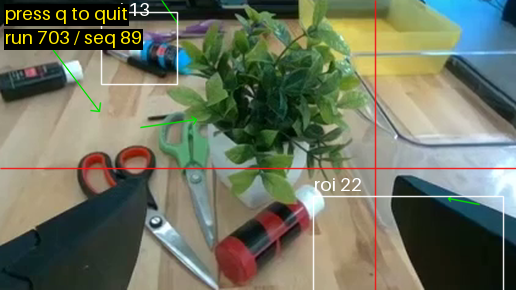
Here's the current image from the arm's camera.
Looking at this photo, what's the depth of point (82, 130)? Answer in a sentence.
The photo places point (82, 130) at a depth of 43.9 centimeters.
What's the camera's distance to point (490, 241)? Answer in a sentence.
Point (490, 241) appears at a camera distance of 7.5 centimeters.
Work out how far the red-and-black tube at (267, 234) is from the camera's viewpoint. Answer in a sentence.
The red-and-black tube at (267, 234) appears at a camera distance of 29.7 centimeters.
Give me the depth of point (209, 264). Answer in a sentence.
The distance between the lens and point (209, 264) is 30.9 centimeters.
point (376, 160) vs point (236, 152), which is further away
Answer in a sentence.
Comparing point (376, 160) with point (236, 152), the object at greater depth is point (376, 160).
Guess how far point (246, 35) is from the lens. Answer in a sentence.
By my estimate, point (246, 35) is 31.9 centimeters from the camera.
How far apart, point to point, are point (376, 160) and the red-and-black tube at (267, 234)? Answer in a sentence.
The vector from point (376, 160) to the red-and-black tube at (267, 234) has a length of 12.5 centimeters.
